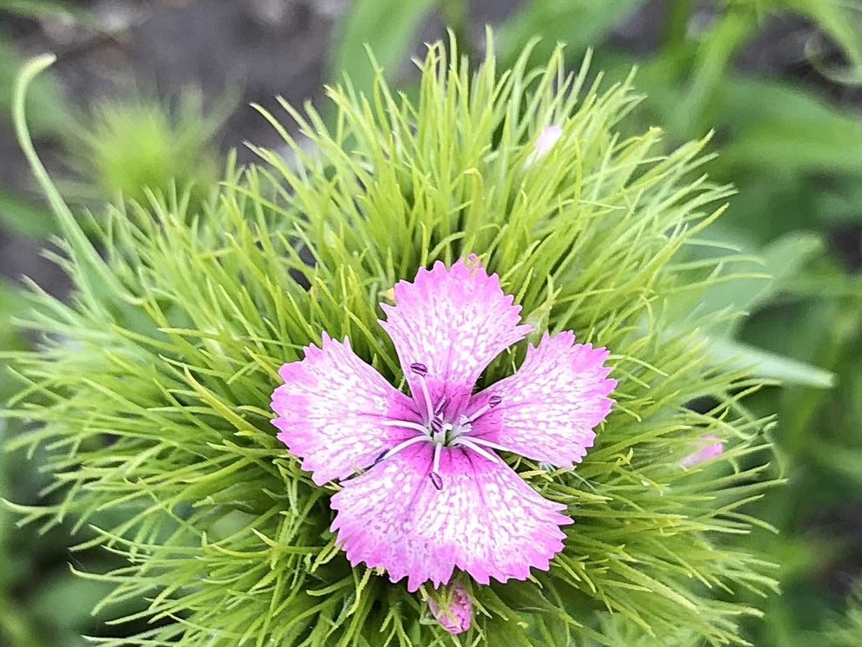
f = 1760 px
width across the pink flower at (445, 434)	2.1 centimeters
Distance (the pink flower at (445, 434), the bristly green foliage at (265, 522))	1.5 centimeters
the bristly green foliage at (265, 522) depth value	12.2 centimeters
